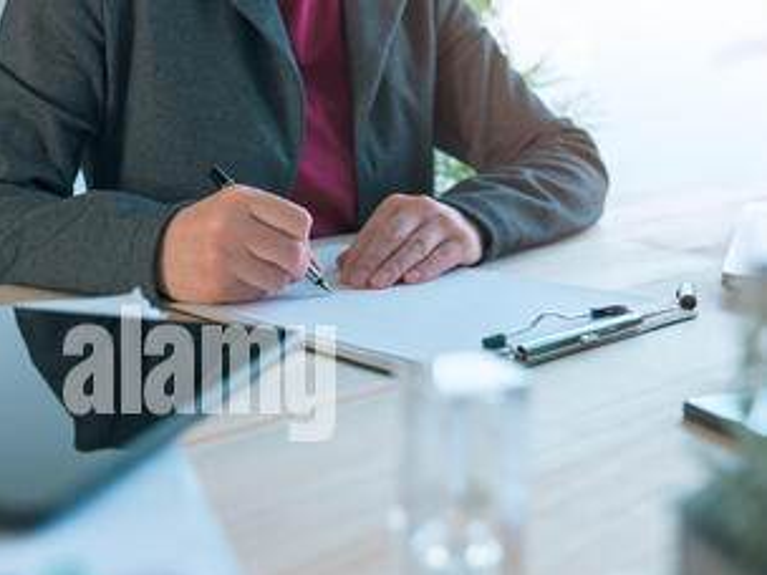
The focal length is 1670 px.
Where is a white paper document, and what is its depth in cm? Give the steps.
Location: (417, 308)
Opposite edges: (180, 308), (654, 303)
Size in the image = sqrt((654 - 180)**2 + (308 - 303)**2) = 474 px
True size ~ 26.1 cm
Distance from the camera = focal length * true size / size in the image = 1670 * 26.1 / 474 = 92.0 cm
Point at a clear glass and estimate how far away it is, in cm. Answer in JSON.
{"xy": [460, 523], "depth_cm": 55.7}
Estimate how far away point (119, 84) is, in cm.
121.5
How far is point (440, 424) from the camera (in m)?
0.544
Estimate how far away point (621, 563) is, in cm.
62.8
